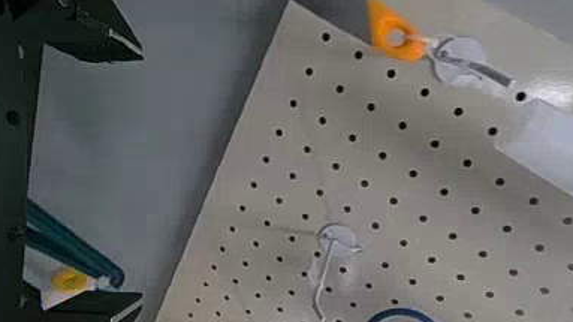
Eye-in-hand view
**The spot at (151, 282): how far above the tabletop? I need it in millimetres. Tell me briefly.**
The spot at (151, 282) is 0 millimetres above the tabletop.

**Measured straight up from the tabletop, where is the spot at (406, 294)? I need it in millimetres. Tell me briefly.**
Measured up from the tabletop, the spot at (406, 294) is at 26 millimetres.

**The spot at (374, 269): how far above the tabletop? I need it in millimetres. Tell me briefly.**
Relative to the tabletop, the height of the spot at (374, 269) is 27 millimetres.

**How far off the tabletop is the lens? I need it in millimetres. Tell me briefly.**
The lens's height over the tabletop is 297 millimetres.

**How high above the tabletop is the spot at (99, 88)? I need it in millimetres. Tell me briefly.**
Measured up from the tabletop, the spot at (99, 88) is at 0 millimetres.

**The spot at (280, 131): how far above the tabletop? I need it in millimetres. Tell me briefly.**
Measured up from the tabletop, the spot at (280, 131) is at 26 millimetres.

